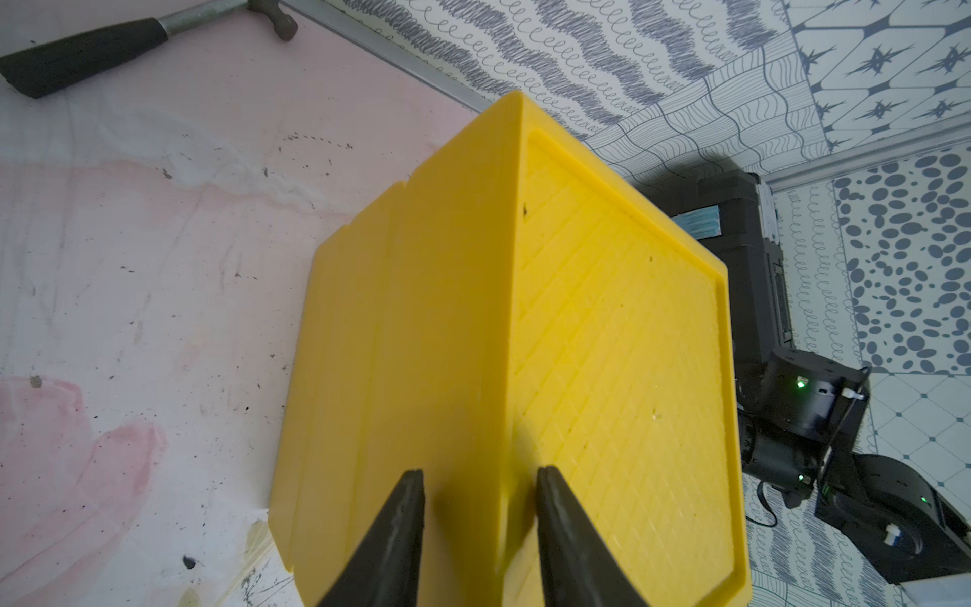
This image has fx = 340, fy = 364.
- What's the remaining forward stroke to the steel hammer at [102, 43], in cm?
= 18.0
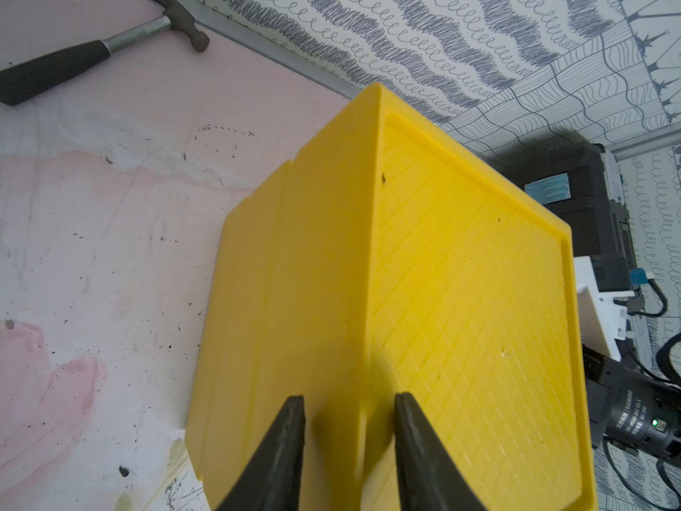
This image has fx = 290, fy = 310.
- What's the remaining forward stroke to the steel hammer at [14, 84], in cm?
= 16.6
